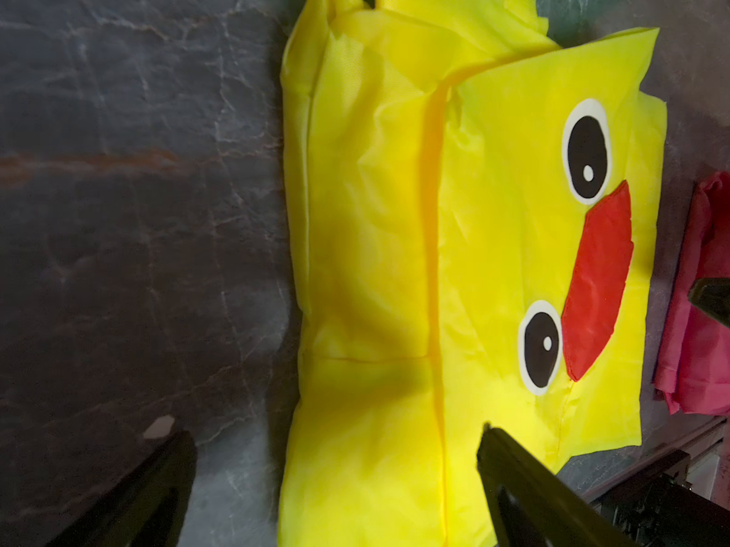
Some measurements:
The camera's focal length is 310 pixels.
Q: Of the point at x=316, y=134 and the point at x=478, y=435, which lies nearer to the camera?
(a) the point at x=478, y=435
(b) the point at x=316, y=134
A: b
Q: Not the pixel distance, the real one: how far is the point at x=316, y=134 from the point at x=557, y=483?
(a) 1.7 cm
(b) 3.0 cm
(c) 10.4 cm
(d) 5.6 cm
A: c
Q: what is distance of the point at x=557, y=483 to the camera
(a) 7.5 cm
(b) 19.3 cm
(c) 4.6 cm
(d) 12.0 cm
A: a
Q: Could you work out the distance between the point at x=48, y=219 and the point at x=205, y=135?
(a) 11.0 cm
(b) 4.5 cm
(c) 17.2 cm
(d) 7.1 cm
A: b
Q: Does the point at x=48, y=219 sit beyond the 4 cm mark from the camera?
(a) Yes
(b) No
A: a
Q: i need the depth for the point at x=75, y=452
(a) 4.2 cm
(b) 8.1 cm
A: b
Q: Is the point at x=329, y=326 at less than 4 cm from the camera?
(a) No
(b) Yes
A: a
